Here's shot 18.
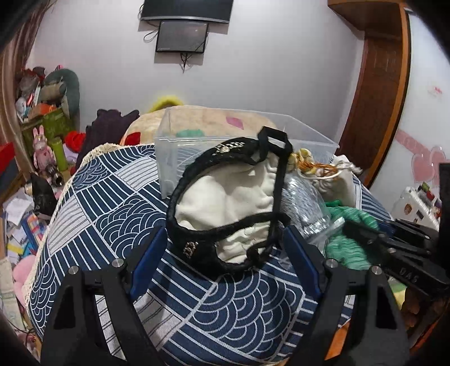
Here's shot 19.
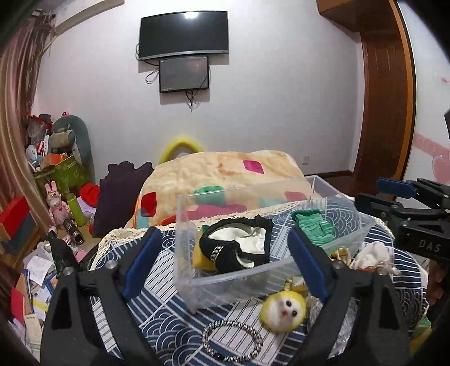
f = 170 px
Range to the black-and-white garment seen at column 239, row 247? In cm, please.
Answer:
18.4 centimeters
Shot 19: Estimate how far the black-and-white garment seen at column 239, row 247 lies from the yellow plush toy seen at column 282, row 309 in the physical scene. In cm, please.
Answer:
8.6 centimeters
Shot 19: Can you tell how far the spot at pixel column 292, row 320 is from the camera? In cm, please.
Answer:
11.9 centimeters
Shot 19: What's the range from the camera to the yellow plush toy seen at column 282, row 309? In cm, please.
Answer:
12.7 centimeters
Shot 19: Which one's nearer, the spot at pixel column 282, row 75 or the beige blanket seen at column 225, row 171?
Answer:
The beige blanket seen at column 225, row 171
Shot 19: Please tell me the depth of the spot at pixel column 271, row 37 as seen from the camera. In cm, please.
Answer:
111.7 centimeters
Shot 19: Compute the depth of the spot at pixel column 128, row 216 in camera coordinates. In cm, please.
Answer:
55.3 centimeters
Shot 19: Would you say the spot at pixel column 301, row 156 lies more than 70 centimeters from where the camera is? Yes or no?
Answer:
Yes
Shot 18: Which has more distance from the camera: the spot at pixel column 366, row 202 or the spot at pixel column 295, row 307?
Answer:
The spot at pixel column 366, row 202
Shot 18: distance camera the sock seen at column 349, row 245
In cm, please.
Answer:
13.1 centimeters
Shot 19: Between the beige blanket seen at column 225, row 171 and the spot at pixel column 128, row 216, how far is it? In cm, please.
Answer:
40.8 centimeters
